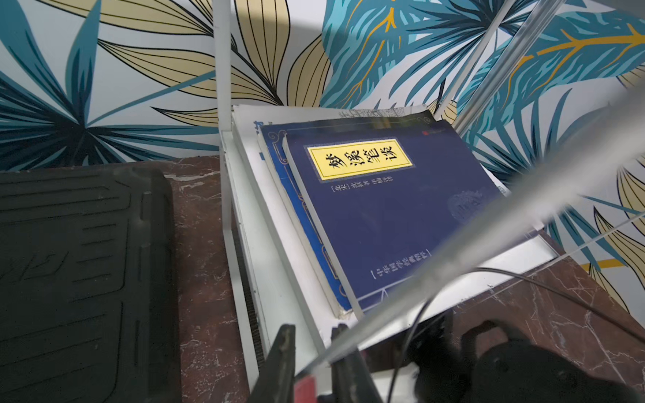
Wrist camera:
[request] Could you estimate how far point (315,151) is from the camera? Report lengths in millimeters. Tell me briefly.
[reply] 190mm.
[request] Compare point (440,167) with point (485,104): which one is closer to the camera? Tell me briefly.
[reply] Closer: point (440,167)
[request] Is point (350,68) at less than 1100mm from the camera? Yes or no?
[reply] yes
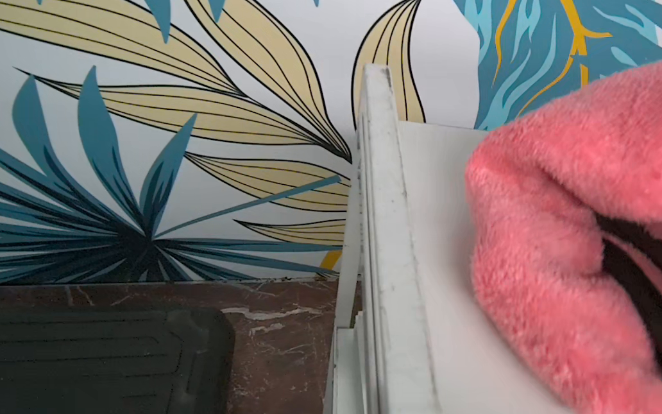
[request] Could you estimate how far point (4,311) is from the camera? Report lengths in millimeters. Tell me briefly.
[reply] 443mm.
[request] Is point (495,276) at less than 71mm from the camera? Yes or no?
[reply] no
